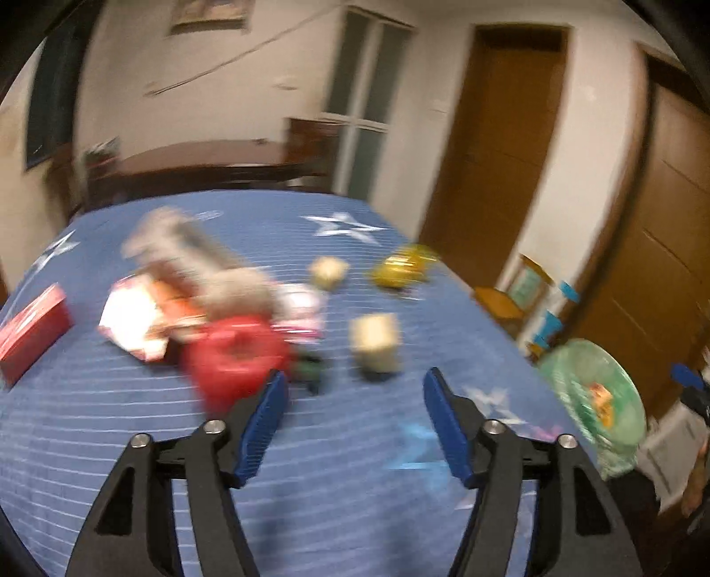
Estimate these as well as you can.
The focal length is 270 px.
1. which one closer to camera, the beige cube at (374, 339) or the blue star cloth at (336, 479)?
The blue star cloth
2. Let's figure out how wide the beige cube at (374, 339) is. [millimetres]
47 millimetres
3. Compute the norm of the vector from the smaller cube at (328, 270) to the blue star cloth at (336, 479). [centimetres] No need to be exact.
26 centimetres
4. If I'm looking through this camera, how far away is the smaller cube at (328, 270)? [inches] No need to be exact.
15 inches
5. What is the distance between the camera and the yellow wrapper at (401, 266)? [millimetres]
420 millimetres
